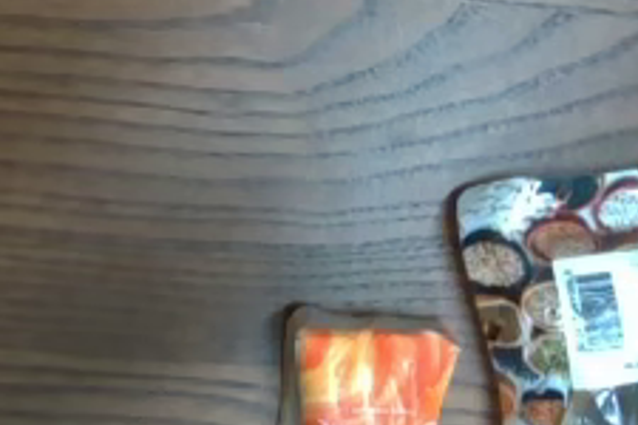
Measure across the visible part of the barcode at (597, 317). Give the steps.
Physical span ≈ 2.3 cm
Edge pixels: (589, 275), (604, 350)
Apparent span = √((604 − 589)² + (350 − 275)²) = 76 px
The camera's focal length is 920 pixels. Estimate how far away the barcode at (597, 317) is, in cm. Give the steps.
Depth = focal length × physical span ÷ apparent span = 920 × 2.3 ÷ 76 = 27.8 cm
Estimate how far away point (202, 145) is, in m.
0.29
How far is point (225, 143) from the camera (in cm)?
29.1
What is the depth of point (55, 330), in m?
0.30
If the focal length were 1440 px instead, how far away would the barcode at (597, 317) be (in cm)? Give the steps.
Depth = focal length × physical span ÷ apparent span = 1440 × 2.3 ÷ 76 = 43.6 cm
